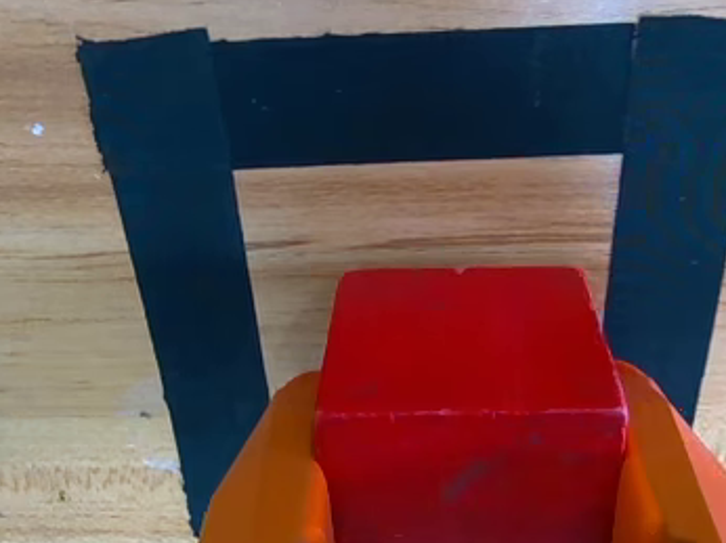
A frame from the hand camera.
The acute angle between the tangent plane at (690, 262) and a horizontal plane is 0°.
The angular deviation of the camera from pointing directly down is 28°.
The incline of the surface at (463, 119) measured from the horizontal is 1°.
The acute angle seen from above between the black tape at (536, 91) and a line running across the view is 4°.
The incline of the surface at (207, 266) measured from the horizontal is 0°.
